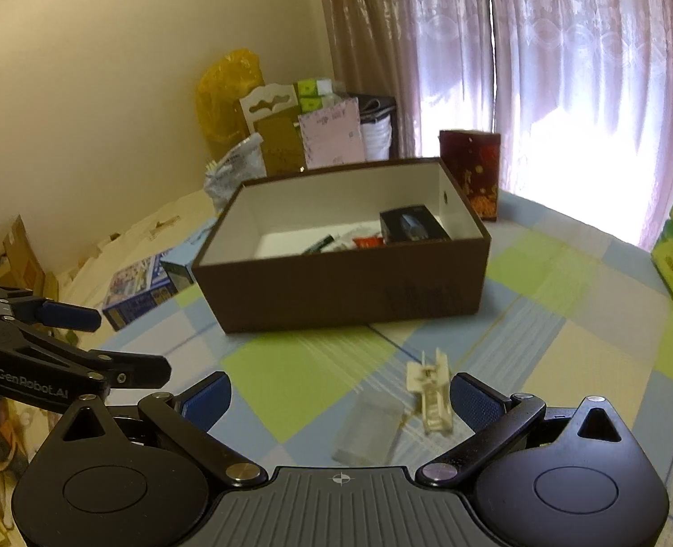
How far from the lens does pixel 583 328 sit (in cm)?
34.2

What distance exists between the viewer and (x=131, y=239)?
54.62 inches

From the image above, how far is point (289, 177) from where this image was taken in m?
0.55

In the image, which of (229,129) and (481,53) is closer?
(481,53)

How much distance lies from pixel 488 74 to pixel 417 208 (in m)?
1.10

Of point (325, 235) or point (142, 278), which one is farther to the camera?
point (142, 278)

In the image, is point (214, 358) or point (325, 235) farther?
point (325, 235)

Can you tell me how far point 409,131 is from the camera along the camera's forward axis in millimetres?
1599

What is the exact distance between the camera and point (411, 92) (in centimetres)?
145.9

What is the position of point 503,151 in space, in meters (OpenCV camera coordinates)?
(0.747, -0.560, 1.306)

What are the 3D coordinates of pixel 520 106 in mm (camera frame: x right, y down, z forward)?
(781, -734, 1154)

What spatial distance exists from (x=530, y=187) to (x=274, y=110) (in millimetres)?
1253

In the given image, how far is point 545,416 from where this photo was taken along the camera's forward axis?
0.07 meters

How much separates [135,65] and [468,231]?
168.1 cm

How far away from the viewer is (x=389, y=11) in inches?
49.56

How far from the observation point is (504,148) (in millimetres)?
1299

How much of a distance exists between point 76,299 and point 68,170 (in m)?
0.65
